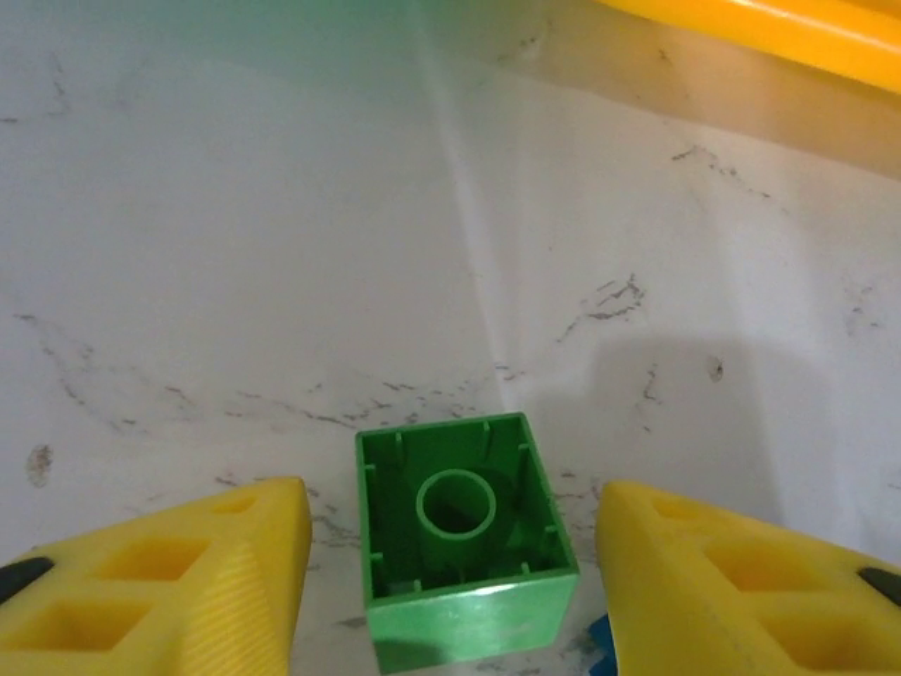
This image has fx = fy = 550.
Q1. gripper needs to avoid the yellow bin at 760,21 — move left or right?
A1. left

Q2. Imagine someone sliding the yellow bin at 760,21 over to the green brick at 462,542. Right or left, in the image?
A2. left

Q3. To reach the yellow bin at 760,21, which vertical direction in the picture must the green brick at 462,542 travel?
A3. up

